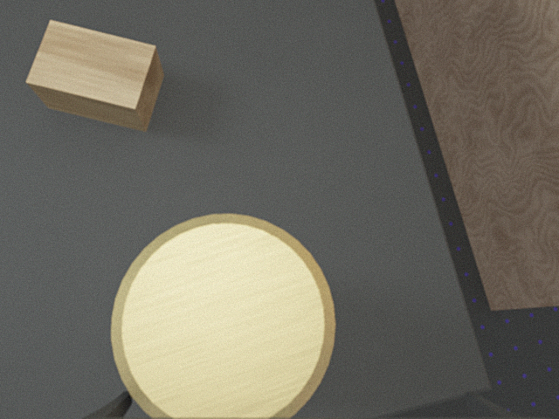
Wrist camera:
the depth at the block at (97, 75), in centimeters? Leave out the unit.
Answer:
25.6
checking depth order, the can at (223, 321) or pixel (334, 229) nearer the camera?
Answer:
can at (223, 321)
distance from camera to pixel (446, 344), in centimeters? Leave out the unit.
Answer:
26.9
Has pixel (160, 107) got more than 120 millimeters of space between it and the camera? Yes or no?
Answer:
yes
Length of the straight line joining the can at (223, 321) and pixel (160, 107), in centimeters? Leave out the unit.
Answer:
17.8
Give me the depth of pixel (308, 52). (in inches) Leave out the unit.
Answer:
11.9
